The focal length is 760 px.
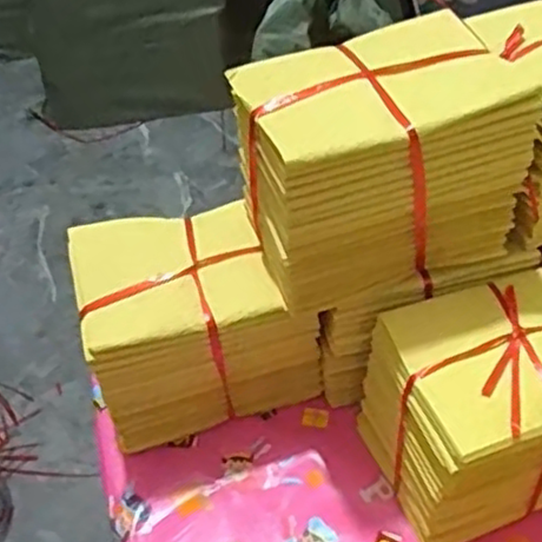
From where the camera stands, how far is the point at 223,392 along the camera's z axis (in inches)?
22.73

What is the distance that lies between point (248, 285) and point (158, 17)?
161.7 cm

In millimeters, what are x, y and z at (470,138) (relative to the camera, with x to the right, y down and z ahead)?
(119, -79, 446)

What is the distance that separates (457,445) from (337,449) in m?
0.157

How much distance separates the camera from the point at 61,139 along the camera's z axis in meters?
2.096

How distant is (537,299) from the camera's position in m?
0.513

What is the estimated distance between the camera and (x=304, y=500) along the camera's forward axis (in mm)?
563

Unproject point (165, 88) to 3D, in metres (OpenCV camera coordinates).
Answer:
(-0.294, -0.511, 2.141)

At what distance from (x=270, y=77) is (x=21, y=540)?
115.6 centimetres

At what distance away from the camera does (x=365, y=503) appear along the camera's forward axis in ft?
1.833

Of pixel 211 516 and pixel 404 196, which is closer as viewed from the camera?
pixel 404 196

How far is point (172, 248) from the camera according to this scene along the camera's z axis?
1.832 feet

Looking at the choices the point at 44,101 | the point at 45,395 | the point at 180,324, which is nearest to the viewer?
the point at 180,324

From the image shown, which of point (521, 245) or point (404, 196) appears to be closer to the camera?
point (404, 196)

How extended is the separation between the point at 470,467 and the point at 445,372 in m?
0.060

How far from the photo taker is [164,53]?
6.789ft

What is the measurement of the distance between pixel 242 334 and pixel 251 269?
4.8 cm

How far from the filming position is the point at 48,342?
1619 millimetres

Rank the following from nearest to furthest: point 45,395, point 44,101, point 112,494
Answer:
point 112,494, point 45,395, point 44,101

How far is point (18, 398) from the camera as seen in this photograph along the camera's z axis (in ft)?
4.968

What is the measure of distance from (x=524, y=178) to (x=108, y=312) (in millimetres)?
293

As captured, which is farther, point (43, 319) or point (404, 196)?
point (43, 319)

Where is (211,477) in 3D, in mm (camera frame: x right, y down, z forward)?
(-45, 157, 581)
